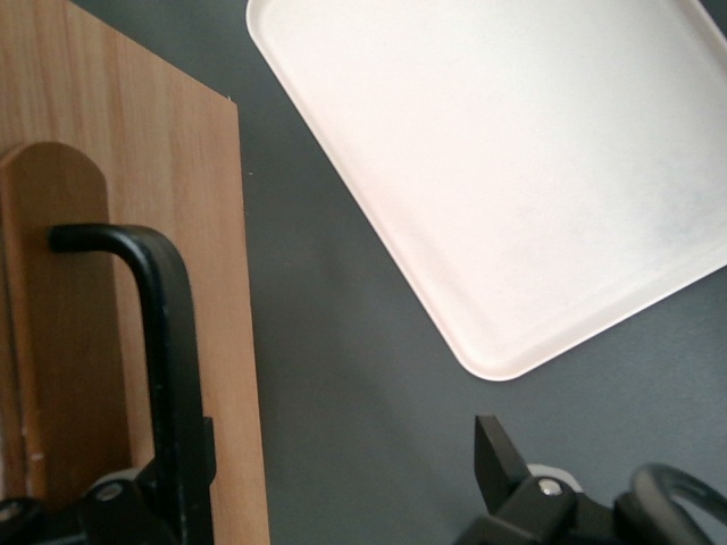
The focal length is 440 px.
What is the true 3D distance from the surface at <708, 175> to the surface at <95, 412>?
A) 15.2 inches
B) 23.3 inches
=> A)
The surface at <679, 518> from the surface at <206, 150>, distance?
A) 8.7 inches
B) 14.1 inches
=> A)
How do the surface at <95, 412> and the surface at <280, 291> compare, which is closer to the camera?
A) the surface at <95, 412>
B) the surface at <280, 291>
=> A)
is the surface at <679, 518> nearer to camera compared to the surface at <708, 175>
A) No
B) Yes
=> B)
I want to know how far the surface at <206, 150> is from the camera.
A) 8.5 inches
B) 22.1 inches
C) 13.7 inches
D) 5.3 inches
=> A)
